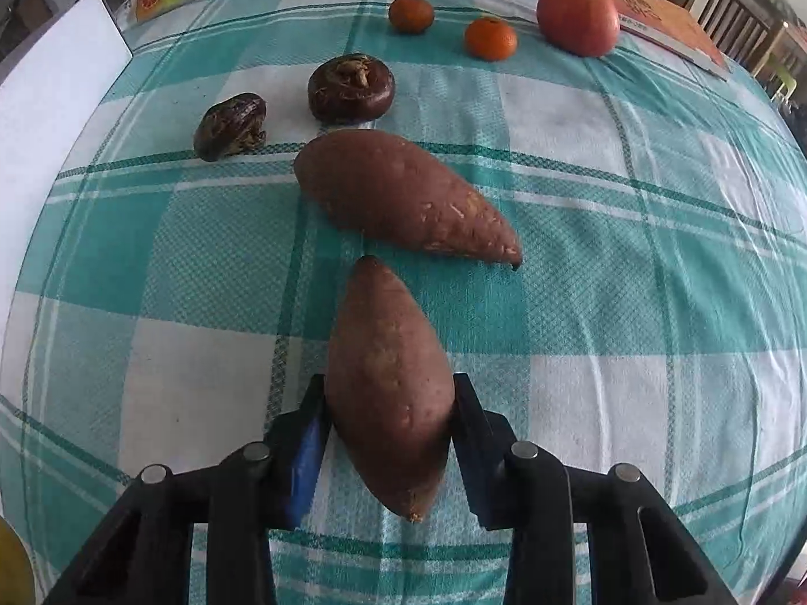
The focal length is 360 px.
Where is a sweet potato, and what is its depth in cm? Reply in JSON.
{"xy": [390, 376], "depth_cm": 9.6}
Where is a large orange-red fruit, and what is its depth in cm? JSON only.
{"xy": [579, 18], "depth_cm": 16.6}
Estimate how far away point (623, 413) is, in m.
0.121
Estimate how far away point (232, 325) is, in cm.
13.7
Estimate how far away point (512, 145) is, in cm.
16.4
